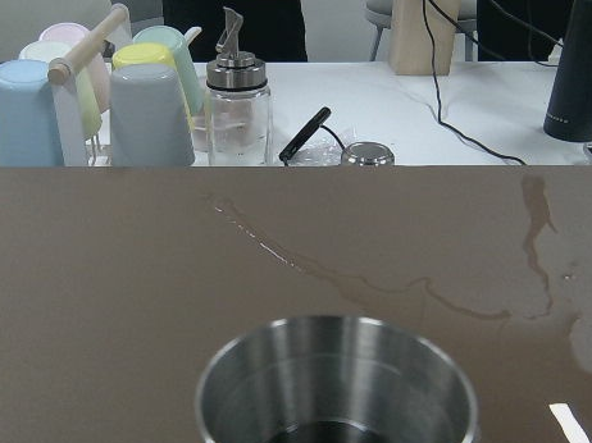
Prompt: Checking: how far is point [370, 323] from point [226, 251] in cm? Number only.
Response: 15.8

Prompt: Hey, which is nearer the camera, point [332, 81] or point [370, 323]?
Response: point [370, 323]

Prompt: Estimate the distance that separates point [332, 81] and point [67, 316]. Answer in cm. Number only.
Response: 79.3

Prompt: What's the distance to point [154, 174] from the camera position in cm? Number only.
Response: 45.9

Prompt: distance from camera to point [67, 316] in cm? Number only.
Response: 31.1

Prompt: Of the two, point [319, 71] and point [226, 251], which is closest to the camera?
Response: point [226, 251]

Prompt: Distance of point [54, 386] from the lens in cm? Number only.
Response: 26.8

